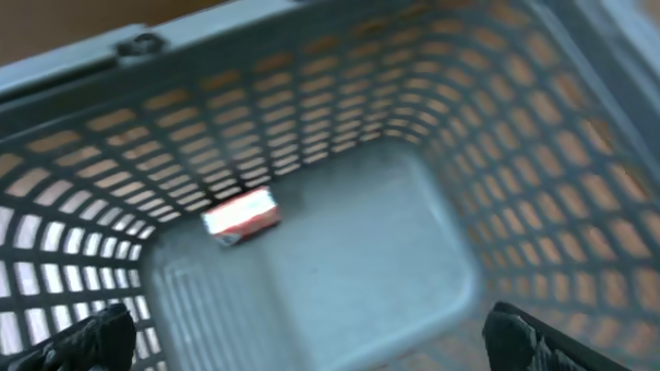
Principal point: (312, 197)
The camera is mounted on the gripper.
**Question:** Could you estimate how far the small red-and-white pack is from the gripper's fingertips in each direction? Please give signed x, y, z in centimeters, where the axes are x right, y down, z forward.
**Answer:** (-6.4, -1.7, 27.5)

